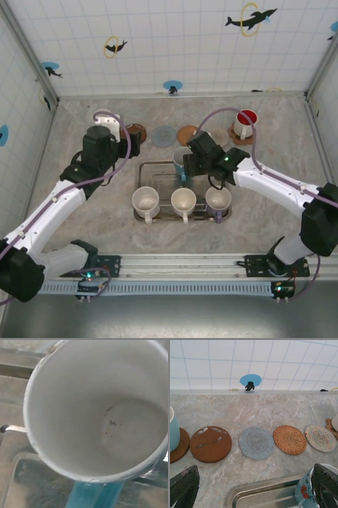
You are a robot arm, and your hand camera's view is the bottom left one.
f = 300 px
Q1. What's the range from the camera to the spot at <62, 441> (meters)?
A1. 0.177

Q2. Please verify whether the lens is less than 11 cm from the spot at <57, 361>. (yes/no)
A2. no

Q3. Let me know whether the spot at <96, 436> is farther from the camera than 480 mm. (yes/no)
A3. no

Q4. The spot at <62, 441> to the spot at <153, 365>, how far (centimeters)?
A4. 6.8

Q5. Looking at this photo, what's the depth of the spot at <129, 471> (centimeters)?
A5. 13.4

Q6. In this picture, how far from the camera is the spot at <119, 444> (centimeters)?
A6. 24.6

